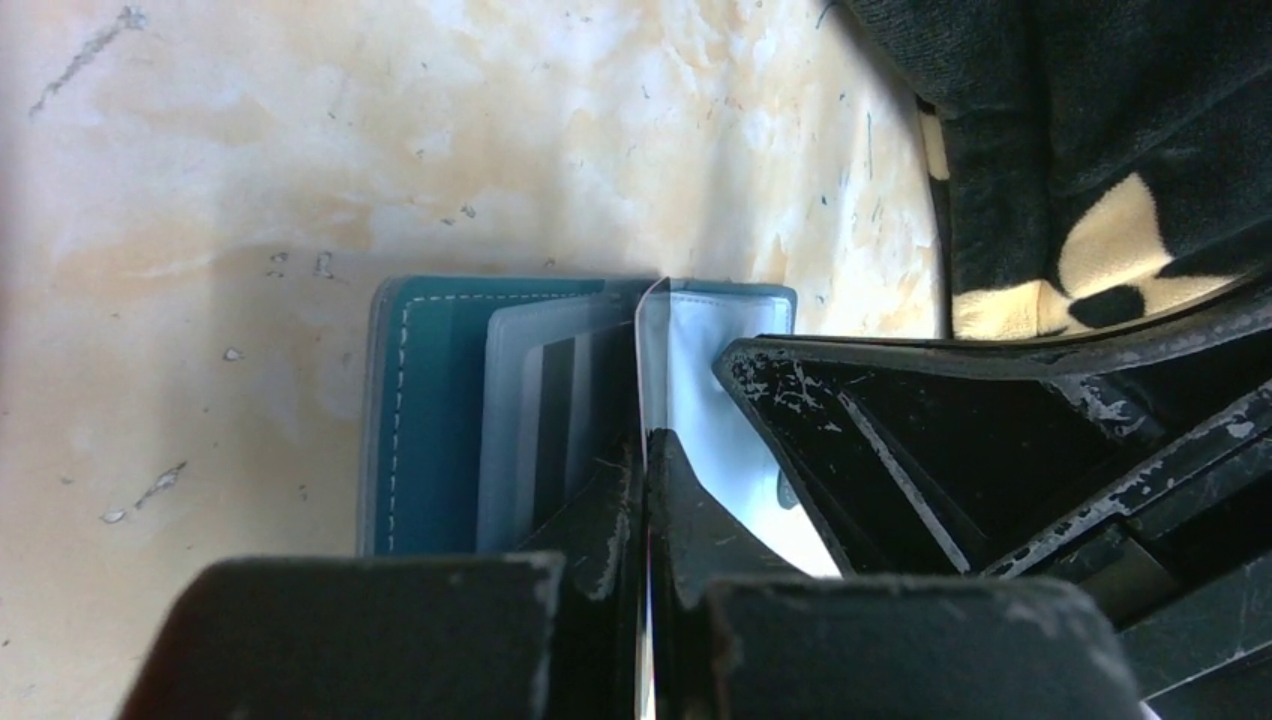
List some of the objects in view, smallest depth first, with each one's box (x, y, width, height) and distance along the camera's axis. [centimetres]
- teal leather wallet: [357, 276, 438, 279]; 11.2 cm
- black patterned blanket: [836, 0, 436, 339]; 22.4 cm

